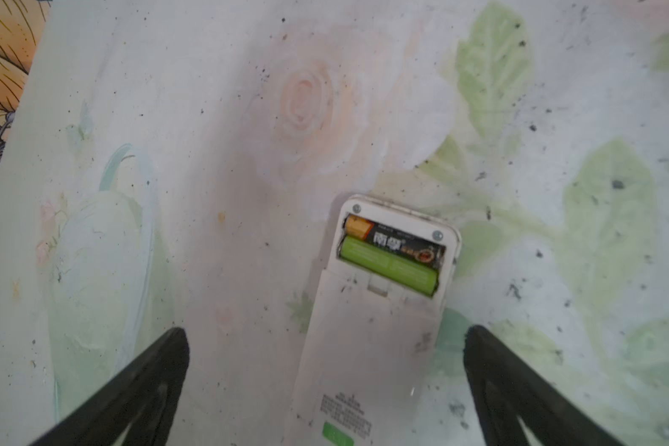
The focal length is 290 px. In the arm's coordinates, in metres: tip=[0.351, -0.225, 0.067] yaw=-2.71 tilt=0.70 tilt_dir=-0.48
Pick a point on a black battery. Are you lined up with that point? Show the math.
Black battery: at (404, 241)
Spot straight below the gripper: (365, 306)
Offset right in the picture ≈ 0.017 m
Offset up in the picture ≈ 0.028 m
Picture right, in the arm's axes = (cos(yaw), sin(yaw)) = (cos(-2.71), sin(-2.71)) = (-0.908, -0.418)
Picture up, in the arm's axes = (-sin(yaw), cos(yaw)) = (0.418, -0.908)
Move = offset right × picture right + offset up × picture up = 0.017 × (-0.908, -0.418) + 0.028 × (0.418, -0.908) = (-0.004, -0.033) m
Target = tip + move = (0.351, -0.225) + (-0.004, -0.033) = (0.347, -0.258) m
Distance to move = √((-0.004)² + (-0.033)²) = 0.033 m
Lined up (within 0.02 m)? 0.033 ≥ 0.02, so no
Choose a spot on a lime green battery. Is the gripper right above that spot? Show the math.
Lime green battery: at (389, 267)
Spot straight below the gripper: (365, 306)
Offset right in the picture ≈ 0.012 m
Offset up in the picture ≈ 0.018 m
Picture right, in the arm's axes = (cos(yaw), sin(yaw)) = (cos(-2.71), sin(-2.71)) = (-0.908, -0.418)
Picture up, in the arm's axes = (-sin(yaw), cos(yaw)) = (0.418, -0.908)
Move = offset right × picture right + offset up × picture up = 0.012 × (-0.908, -0.418) + 0.018 × (0.418, -0.908) = (-0.003, -0.021) m
Target = tip + move = (0.351, -0.225) + (-0.003, -0.021) = (0.348, -0.246) m
Distance to move = √((-0.003)² + (-0.021)²) = 0.021 m
Lined up (within 0.02 m)? 0.021 ≥ 0.02, so no
